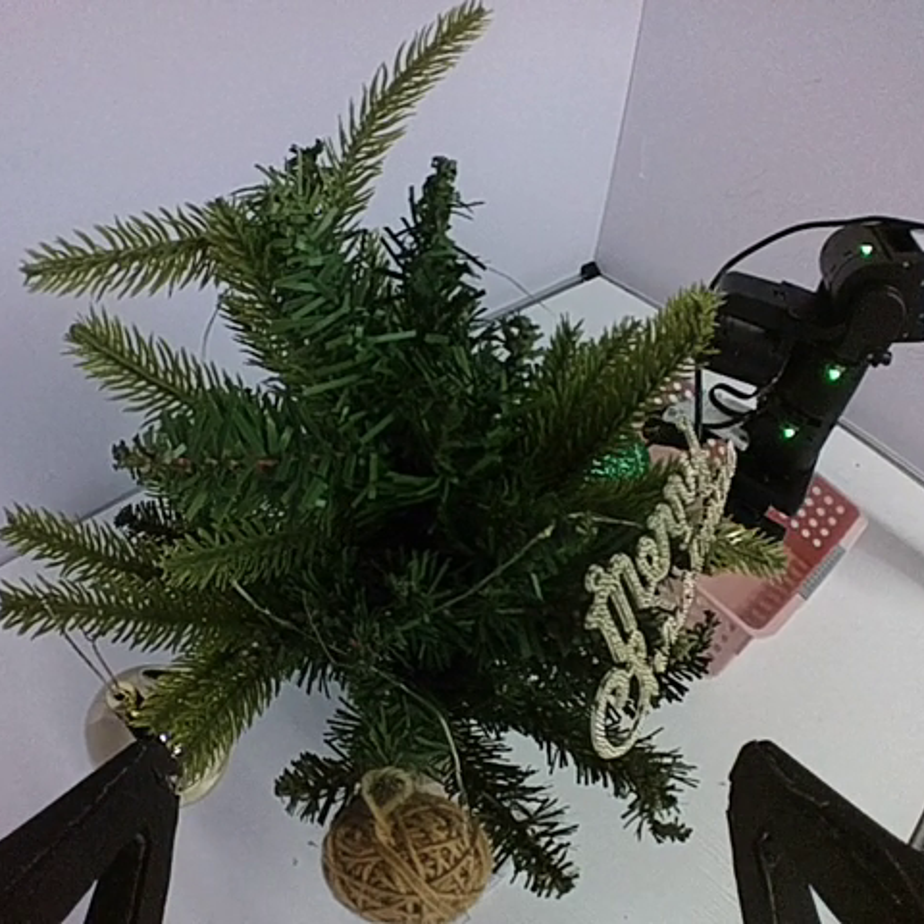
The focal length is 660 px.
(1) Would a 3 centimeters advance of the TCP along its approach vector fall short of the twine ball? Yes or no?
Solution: yes
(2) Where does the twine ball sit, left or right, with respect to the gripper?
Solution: The twine ball? left.
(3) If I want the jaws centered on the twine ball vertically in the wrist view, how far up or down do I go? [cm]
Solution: Go 9.6 centimeters down.
